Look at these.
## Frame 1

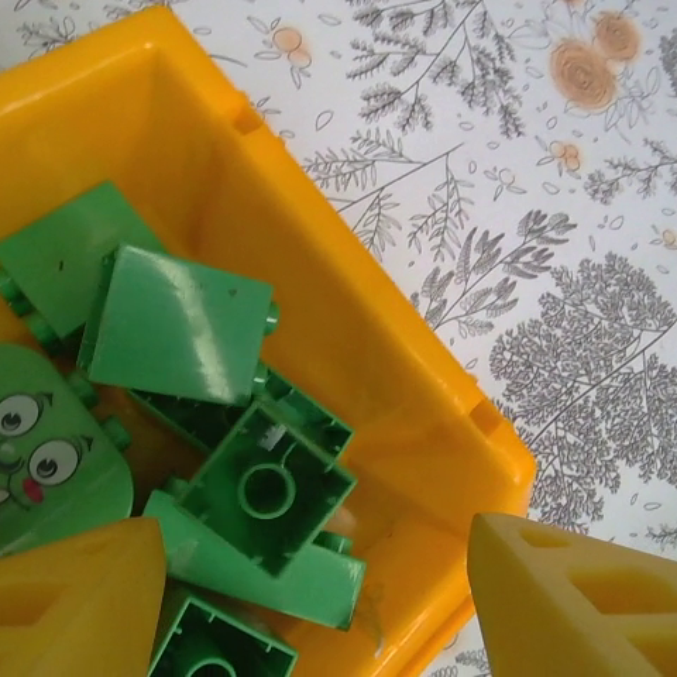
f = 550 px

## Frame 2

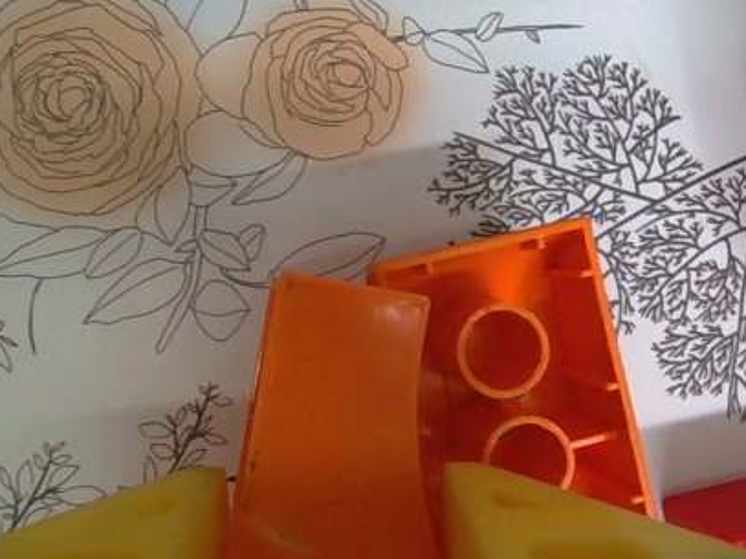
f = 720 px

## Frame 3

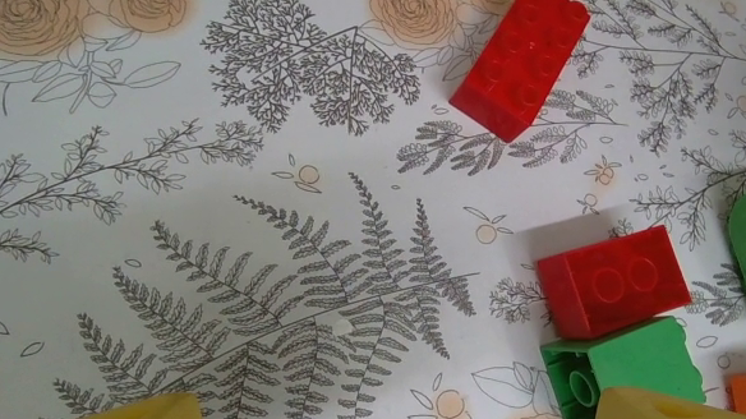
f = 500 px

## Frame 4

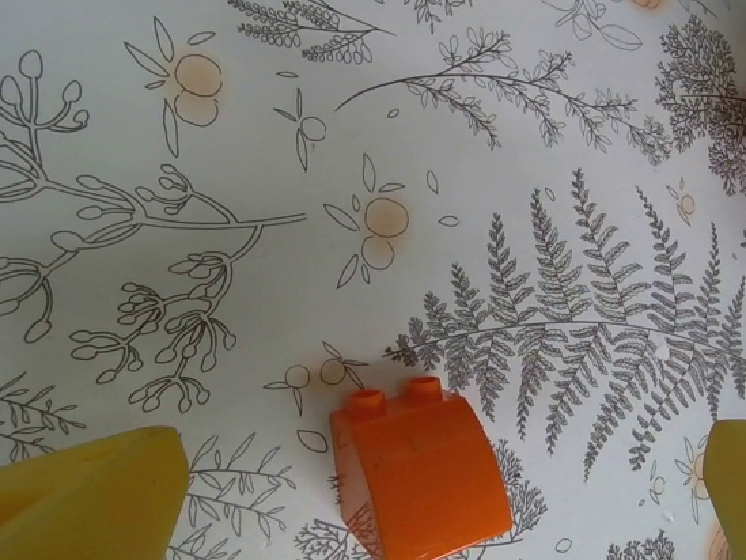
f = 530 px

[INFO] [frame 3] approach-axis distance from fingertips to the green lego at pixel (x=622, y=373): 0.060 m
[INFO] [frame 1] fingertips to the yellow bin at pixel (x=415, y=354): 0.049 m
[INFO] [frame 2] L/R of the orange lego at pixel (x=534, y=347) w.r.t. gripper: right
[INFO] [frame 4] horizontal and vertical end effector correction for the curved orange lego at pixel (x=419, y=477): 0.006 m to the left, 0.024 m down
